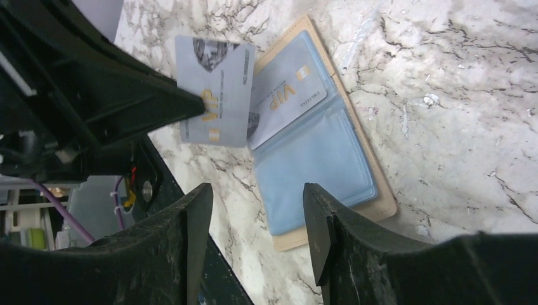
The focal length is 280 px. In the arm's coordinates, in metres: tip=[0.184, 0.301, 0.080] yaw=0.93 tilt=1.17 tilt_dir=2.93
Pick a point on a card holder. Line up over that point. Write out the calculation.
Card holder: at (313, 154)
Where the gripper would land: (326, 187)
Offset right in the picture ≈ -0.004 m
Offset up in the picture ≈ 0.023 m
Picture right, in the arm's axes = (cos(yaw), sin(yaw)) = (cos(0.93), sin(0.93)) = (0.598, 0.802)
Picture up, in the arm's axes = (-sin(yaw), cos(yaw)) = (-0.802, 0.598)
Move = offset right × picture right + offset up × picture up = -0.004 × (0.598, 0.802) + 0.023 × (-0.802, 0.598) = (-0.021, 0.011) m
Goal = tip + move = (0.184, 0.301) + (-0.021, 0.011) = (0.163, 0.312) m
Length of the move = √((-0.021)² + 0.011²) = 0.024 m
Lined up before moving (within 0.02 m)? 0.024 ≥ 0.02, so no
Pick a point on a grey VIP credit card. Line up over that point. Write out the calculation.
Grey VIP credit card: at (216, 63)
Where the gripper would land: (326, 187)
Offset right in the picture ≈ -0.044 m
Offset up in the picture ≈ 0.086 m
Picture right, in the arm's axes = (cos(yaw), sin(yaw)) = (cos(0.93), sin(0.93)) = (0.598, 0.802)
Picture up, in the arm's axes = (-sin(yaw), cos(yaw)) = (-0.802, 0.598)
Move = offset right × picture right + offset up × picture up = -0.044 × (0.598, 0.802) + 0.086 × (-0.802, 0.598) = (-0.095, 0.016) m
Goal = tip + move = (0.184, 0.301) + (-0.095, 0.016) = (0.089, 0.317) m
Length of the move = √((-0.095)² + 0.016²) = 0.096 m
Lined up before moving (within 0.02 m)? 0.096 ≥ 0.02, so no
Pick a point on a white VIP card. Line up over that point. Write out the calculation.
White VIP card: at (288, 88)
Where the gripper would land: (326, 187)
Offset right in the picture ≈ -0.026 m
Offset up in the picture ≈ 0.077 m
Picture right, in the arm's axes = (cos(yaw), sin(yaw)) = (cos(0.93), sin(0.93)) = (0.598, 0.802)
Picture up, in the arm's axes = (-sin(yaw), cos(yaw)) = (-0.802, 0.598)
Move = offset right × picture right + offset up × picture up = -0.026 × (0.598, 0.802) + 0.077 × (-0.802, 0.598) = (-0.077, 0.025) m
Goal = tip + move = (0.184, 0.301) + (-0.077, 0.025) = (0.107, 0.326) m
Length of the move = √((-0.077)² + 0.025²) = 0.081 m
Lined up before moving (within 0.02 m)? 0.081 ≥ 0.02, so no
